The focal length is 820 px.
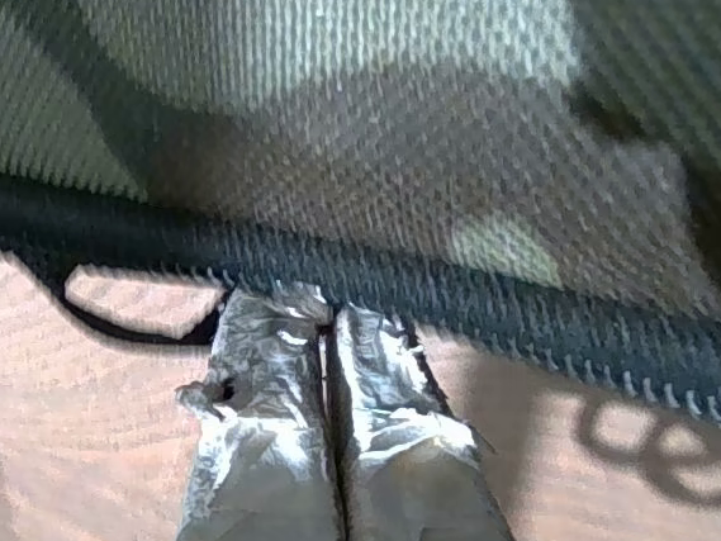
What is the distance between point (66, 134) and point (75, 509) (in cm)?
31.1

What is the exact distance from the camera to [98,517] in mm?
345

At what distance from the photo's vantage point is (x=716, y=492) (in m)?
0.233

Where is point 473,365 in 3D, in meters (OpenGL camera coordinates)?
(0.033, -0.029, -0.252)

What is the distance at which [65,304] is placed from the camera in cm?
31.7

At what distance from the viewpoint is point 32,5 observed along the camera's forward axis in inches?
3.04

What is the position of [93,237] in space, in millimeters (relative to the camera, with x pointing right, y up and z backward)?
(-29, 4, -86)

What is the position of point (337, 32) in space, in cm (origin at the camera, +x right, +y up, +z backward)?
(-0.2, 2.0, -7.0)

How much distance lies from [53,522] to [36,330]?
0.099 metres

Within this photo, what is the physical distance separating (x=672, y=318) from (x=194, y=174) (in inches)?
1.74

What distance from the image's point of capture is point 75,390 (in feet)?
1.073

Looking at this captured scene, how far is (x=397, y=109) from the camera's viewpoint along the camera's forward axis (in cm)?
6.9

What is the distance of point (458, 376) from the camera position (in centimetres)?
25.6

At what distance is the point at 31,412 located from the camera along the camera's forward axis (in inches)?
13.57

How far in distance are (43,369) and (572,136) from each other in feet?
1.024

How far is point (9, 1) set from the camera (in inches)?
3.07

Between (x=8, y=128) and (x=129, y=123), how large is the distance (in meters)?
0.016

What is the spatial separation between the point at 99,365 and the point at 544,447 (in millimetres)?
174
